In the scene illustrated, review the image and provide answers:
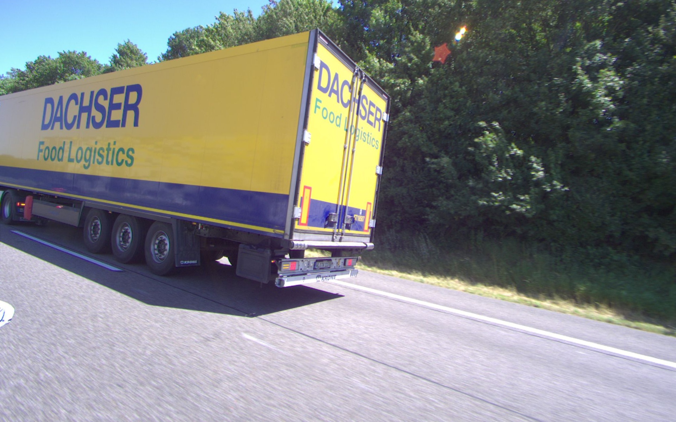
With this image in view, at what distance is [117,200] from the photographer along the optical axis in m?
7.28

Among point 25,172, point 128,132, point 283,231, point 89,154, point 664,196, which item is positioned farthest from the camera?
point 664,196

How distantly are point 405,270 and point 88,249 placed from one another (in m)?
9.46

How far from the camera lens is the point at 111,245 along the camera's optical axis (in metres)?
7.46

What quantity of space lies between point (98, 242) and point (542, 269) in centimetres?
1400

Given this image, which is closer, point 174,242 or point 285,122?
point 285,122

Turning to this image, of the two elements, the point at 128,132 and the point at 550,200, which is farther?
the point at 550,200

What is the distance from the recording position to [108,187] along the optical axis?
24.6 ft

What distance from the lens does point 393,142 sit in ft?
17.6

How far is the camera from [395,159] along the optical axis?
5602 mm

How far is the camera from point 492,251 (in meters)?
13.3

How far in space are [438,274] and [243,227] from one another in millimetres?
8756

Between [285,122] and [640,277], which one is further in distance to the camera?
[640,277]

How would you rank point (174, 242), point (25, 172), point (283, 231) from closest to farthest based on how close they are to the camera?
1. point (283, 231)
2. point (174, 242)
3. point (25, 172)

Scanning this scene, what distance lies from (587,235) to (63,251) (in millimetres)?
15471

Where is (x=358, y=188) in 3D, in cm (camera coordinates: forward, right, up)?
(418, 23, 37)

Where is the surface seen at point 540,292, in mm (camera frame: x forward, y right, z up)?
(10741, 6232, -2144)

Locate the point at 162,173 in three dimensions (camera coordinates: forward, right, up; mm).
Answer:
(6496, -3319, 838)

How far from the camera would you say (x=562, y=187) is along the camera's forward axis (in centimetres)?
1113

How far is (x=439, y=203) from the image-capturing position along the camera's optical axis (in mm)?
13674

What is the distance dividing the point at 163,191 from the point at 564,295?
11.1 metres

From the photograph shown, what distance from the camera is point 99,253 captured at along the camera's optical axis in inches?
322

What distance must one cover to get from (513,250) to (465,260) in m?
2.11
